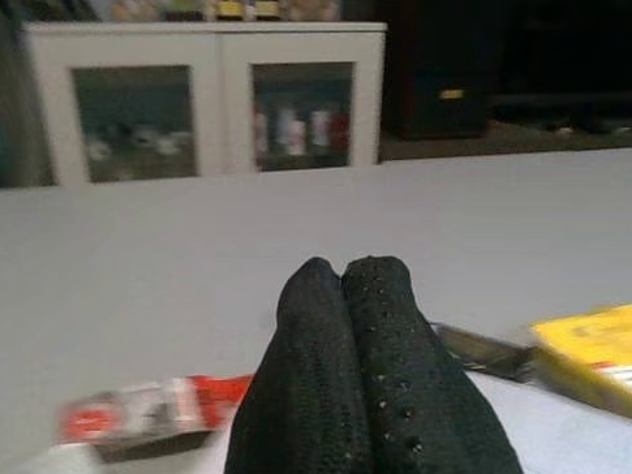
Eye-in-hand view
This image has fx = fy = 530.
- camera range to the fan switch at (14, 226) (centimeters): no fan switch in this image
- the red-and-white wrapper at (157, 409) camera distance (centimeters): 27
